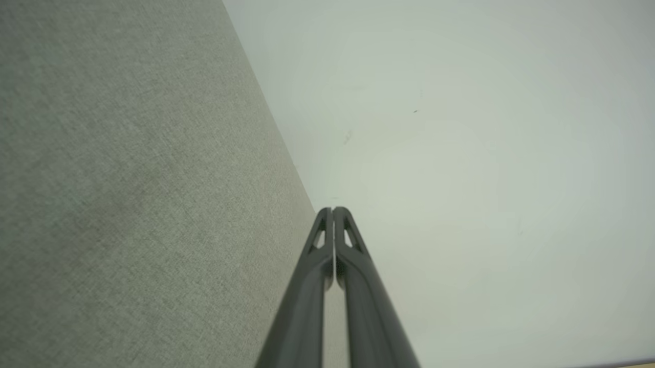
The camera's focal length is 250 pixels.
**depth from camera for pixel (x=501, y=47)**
18 inches.

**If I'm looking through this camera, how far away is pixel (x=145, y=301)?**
5 inches.

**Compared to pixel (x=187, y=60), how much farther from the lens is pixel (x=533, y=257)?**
19 inches.

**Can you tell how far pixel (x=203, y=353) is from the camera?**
6 inches.

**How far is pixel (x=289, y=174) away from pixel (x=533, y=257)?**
30 inches.

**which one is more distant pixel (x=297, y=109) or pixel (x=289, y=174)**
Pixel (x=297, y=109).

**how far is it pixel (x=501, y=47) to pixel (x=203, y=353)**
25 inches.

